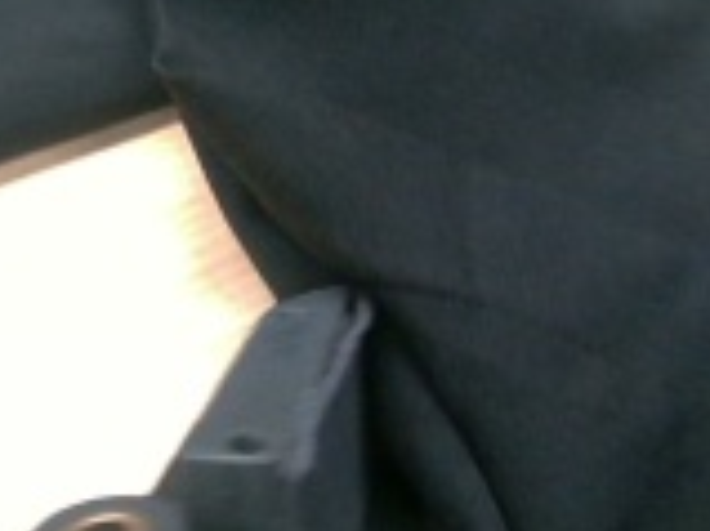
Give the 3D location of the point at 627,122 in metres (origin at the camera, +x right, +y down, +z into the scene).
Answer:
(0.032, -0.017, 0.112)

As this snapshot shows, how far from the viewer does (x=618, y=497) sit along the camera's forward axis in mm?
88

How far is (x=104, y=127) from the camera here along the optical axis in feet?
0.425

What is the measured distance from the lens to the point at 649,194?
106 mm

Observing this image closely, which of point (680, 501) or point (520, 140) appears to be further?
point (520, 140)

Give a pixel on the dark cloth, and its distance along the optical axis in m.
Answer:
(538,176), 0.107 m

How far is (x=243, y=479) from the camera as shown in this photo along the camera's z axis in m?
0.071

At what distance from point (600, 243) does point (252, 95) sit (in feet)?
0.136

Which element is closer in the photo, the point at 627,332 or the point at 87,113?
the point at 627,332

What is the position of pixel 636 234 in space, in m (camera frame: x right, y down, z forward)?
(0.030, -0.003, 0.101)

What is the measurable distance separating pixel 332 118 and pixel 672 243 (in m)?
0.040

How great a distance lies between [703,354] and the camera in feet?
0.308

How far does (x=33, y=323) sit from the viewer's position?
0.418 ft

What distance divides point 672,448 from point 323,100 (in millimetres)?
54

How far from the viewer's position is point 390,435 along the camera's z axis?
0.308 feet

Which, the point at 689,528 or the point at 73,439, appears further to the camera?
the point at 73,439

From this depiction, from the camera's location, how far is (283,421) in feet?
0.249

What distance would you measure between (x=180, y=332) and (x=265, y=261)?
1.9cm
